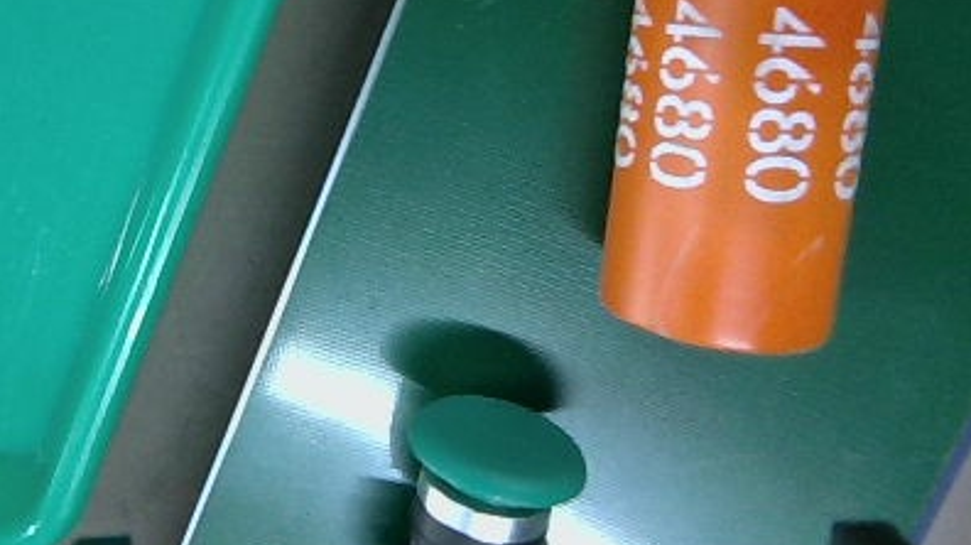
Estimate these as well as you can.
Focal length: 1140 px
How long is the green button seen at [501, 455] from one end to the other?
[A] 2.2 cm [B] 3.7 cm

[B] 3.7 cm

From this vantage point, how far off is the green button seen at [501, 455]?
[A] 23.7 cm [B] 11.4 cm

[A] 23.7 cm

